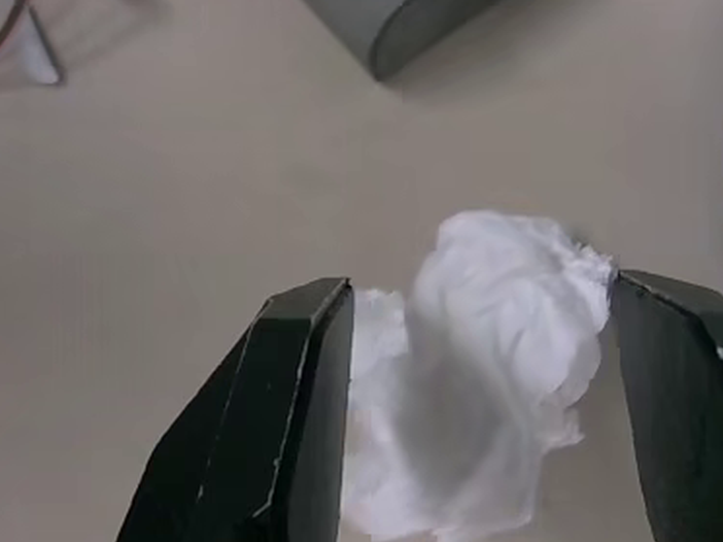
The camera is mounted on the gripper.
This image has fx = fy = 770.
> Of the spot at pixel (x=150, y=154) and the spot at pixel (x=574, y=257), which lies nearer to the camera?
The spot at pixel (x=574, y=257).
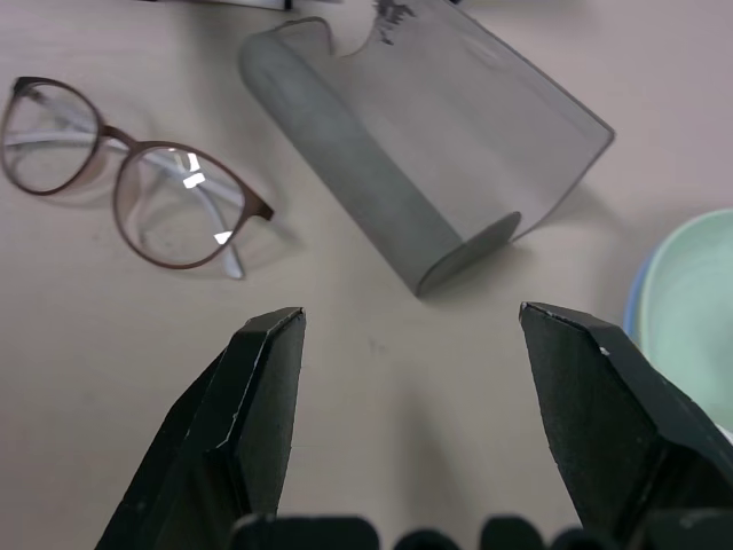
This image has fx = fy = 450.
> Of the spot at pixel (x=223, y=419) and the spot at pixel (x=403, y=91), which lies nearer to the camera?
The spot at pixel (x=223, y=419).
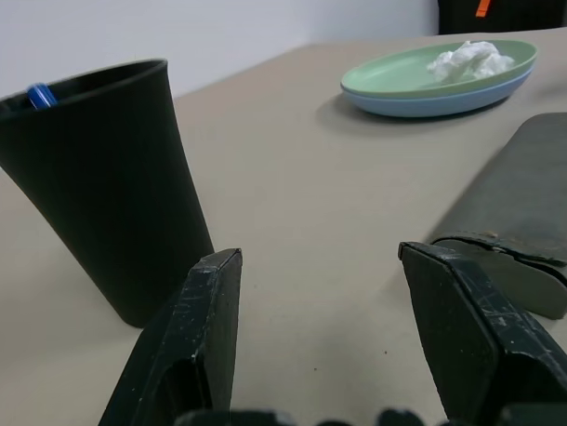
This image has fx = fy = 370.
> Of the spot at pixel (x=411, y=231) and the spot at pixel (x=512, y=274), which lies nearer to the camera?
The spot at pixel (x=512, y=274).
